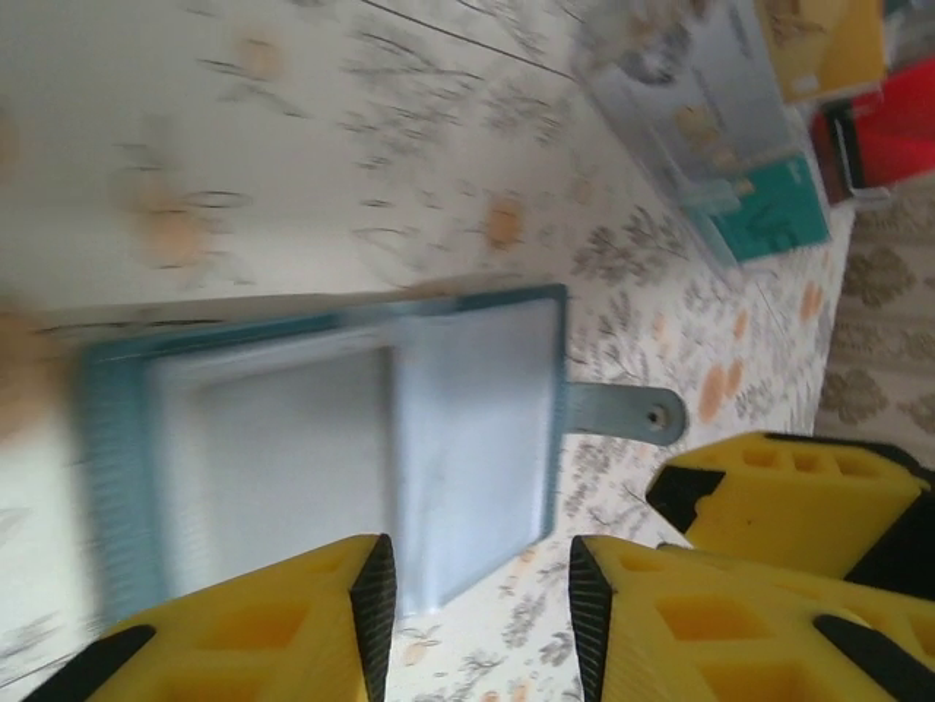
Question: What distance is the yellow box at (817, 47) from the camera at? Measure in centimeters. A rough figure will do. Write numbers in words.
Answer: twenty-one centimetres

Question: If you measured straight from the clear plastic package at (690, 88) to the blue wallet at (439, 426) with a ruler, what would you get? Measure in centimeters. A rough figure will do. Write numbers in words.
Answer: sixteen centimetres

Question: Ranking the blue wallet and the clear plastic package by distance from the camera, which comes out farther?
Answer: the clear plastic package

